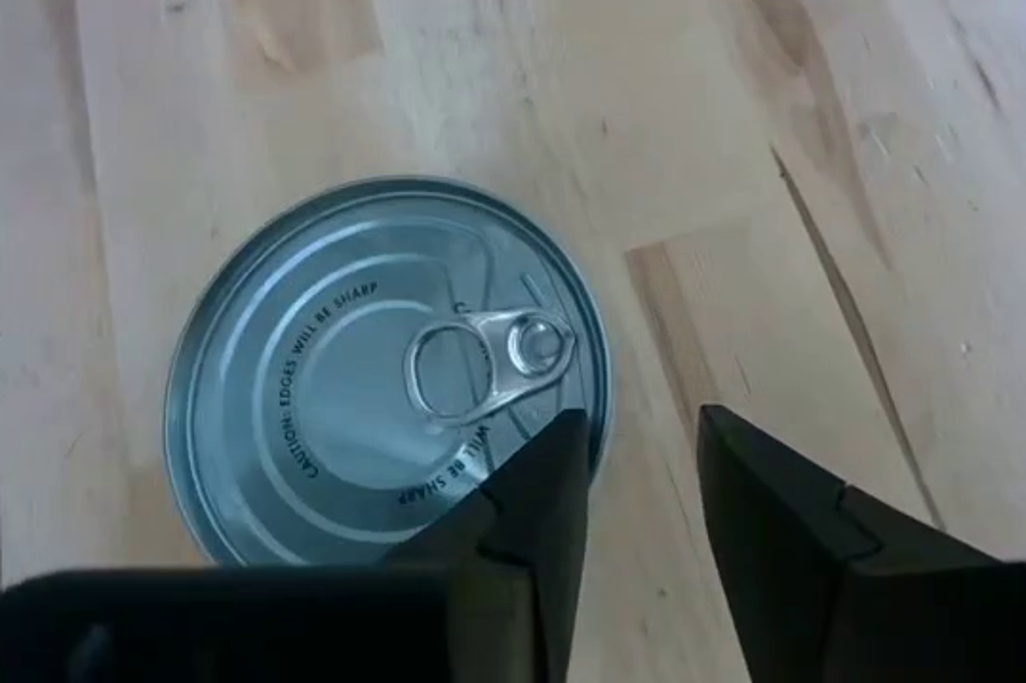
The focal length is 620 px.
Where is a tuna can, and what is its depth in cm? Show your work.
Pixel: (391, 347)
Endpoints: (166, 453), (582, 282)
Size in pixels = √((582 - 166)² + (453 - 282)²) = 450 px
Actual size ≈ 8.4 cm
Depth = focal length × actual size / size in pixels = 620 × 8.4 / 450 = 11.6 cm
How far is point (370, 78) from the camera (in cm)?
16.9
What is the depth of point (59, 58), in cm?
18.1
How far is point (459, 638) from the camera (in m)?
0.038
